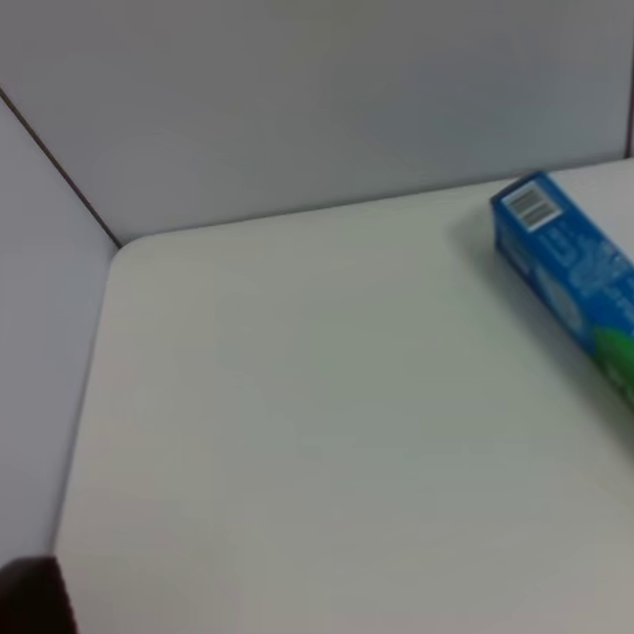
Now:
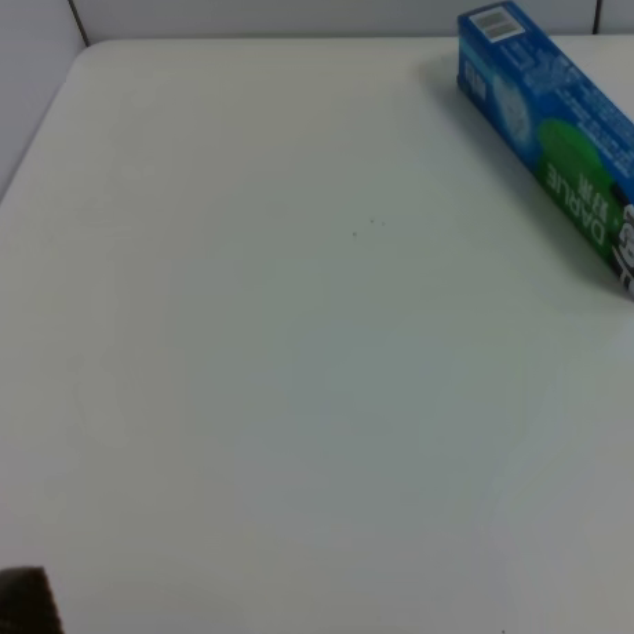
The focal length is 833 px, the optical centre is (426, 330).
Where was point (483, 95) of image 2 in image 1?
[526, 271]
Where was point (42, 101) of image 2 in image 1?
[87, 333]
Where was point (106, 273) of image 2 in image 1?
[185, 541]
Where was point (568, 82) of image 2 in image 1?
[616, 276]
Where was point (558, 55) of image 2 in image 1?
[601, 241]
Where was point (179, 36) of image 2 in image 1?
[208, 222]
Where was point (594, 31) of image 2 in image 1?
[626, 155]
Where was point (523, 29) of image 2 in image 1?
[560, 210]
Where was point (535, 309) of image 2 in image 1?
[613, 532]
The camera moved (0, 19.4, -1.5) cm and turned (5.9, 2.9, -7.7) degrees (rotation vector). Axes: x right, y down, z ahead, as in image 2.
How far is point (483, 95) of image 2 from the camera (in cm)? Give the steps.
Same point in image 1: (526, 271)
Lens distortion: small
Corrected for the turn = (526, 271) rotated by (-5.9, -2.9, 7.7) degrees = (485, 368)
Disparity in y = 368 − 95 = 273 px
Pixels from centre = 368 − 330 = 38 px
Depth = (focal length × move down − pixels from centre × move ahead) ÷ disparity = (833 × 19.4 − 38 × (-1.5)) ÷ 273 = (16160.2 − (-57)) ÷ 273 = 16217.2 ÷ 273 = 59.4 cm
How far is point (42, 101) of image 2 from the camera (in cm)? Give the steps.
Same point in image 1: (87, 333)
Lens distortion: small
Corrected for the turn = (87, 333) rotated by (-5.9, -2.9, 7.7) degrees = (33, 370)
Disparity in y = 370 − 101 = 269 px
Pixels from centre = 370 − 330 = 40 px
Depth = (focal length × move down − pixels from centre × move ahead) ÷ disparity = (833 × 19.4 − 40 × (-1.5)) ÷ 269 = (16160.2 − (-60)) ÷ 269 = 16220.2 ÷ 269 = 60.3 cm
